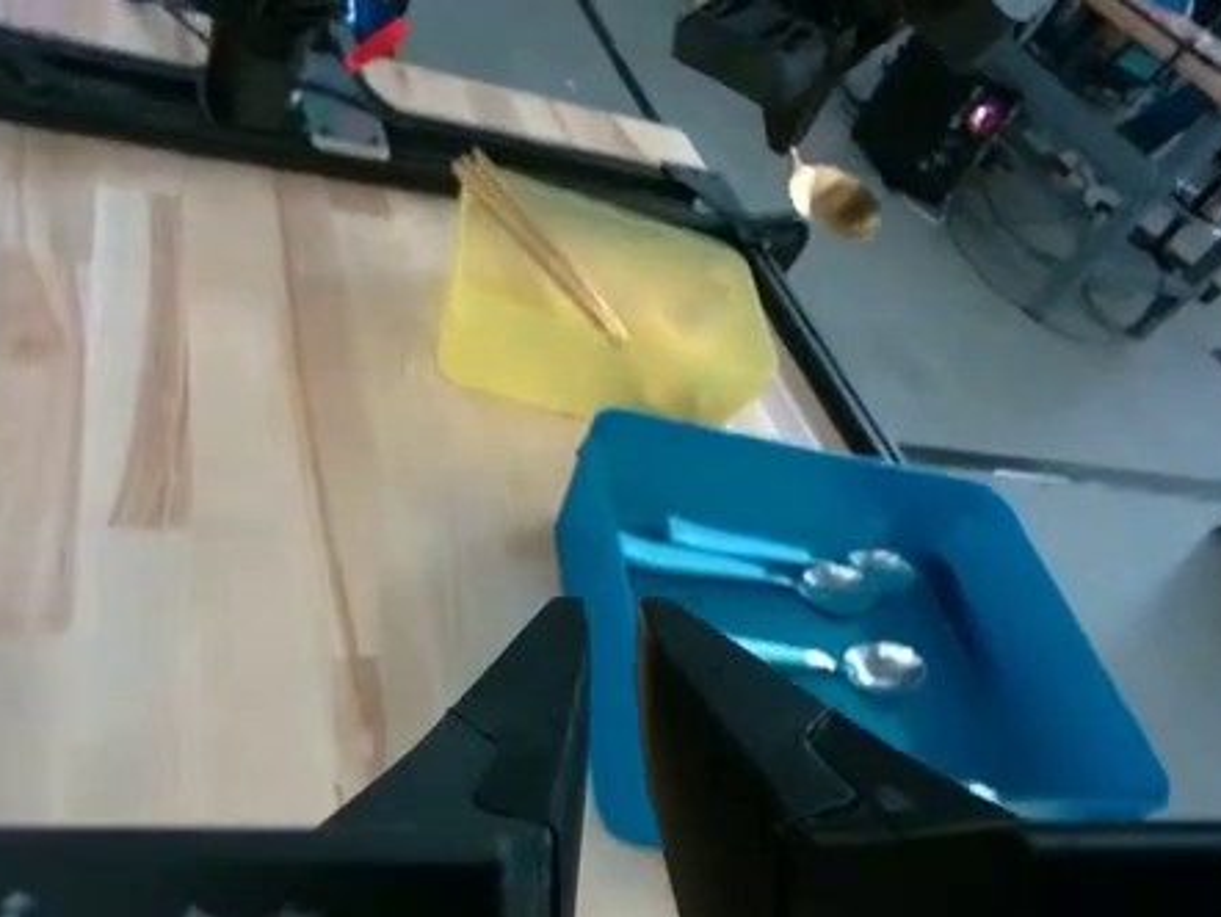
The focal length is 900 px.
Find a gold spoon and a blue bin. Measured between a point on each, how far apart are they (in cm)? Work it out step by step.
Gold spoon: at (835, 203), depth ≈ 46.8 cm
Blue bin: at (1020, 722), depth ≈ 46.0 cm
Gap across the image ≈ 28.4 cm
Depth gap = 46.8 - 46.0 = 0.8 cm
Distance = √(gap across the image² + depth gap²) = √(28.4² + 0.8²) = 28.4 cm
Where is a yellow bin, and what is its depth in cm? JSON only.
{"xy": [529, 349], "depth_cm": 47.2}
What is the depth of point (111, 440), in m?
0.386
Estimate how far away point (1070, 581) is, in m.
2.086
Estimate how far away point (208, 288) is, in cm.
47.0
